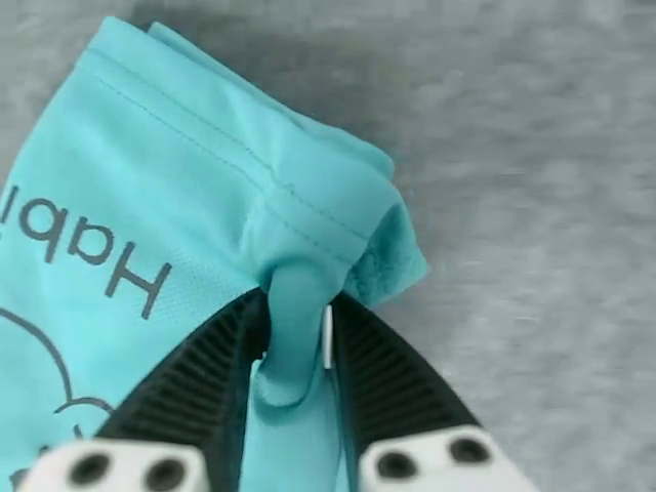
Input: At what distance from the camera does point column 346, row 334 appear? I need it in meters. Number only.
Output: 0.110
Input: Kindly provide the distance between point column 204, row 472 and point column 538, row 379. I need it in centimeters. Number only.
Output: 13.8
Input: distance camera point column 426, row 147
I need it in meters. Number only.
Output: 0.155
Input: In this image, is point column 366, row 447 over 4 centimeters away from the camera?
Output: Yep
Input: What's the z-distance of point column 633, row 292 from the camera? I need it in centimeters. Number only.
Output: 15.9
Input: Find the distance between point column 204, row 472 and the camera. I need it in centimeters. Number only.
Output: 7.3
